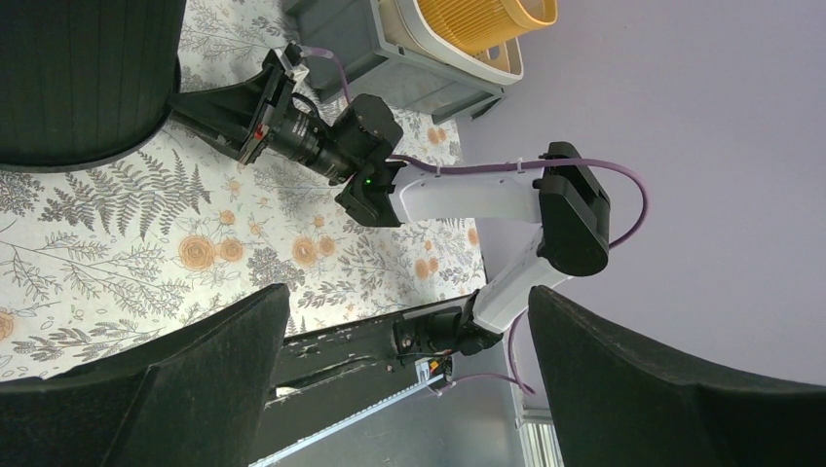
The camera's distance to the black container located at x=90, y=75 comes out to 31.7 centimetres.
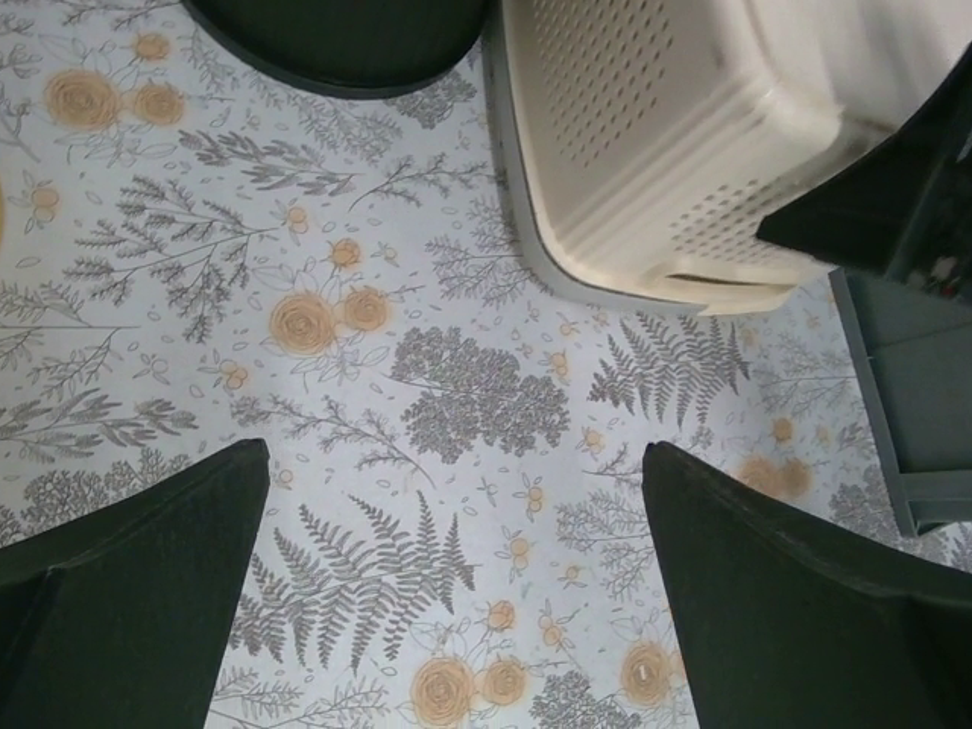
The camera's distance to the black container located at x=348, y=49 comes out to 41.6 centimetres.
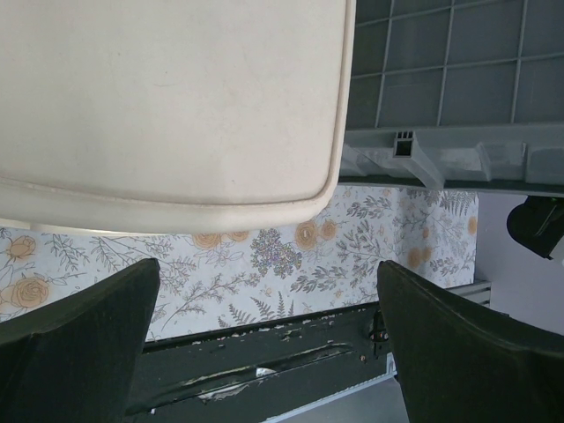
The camera's distance to the grey rectangular bin located at x=493, y=105 comes out to 28.8 centimetres.
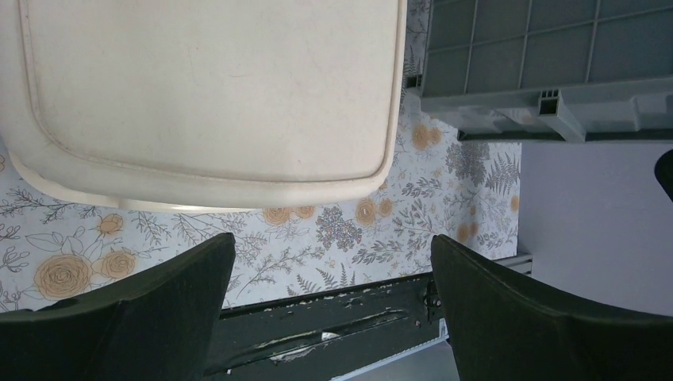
The camera's distance to the grey rectangular bin located at x=548, y=69 comes out to 35.2 centimetres.
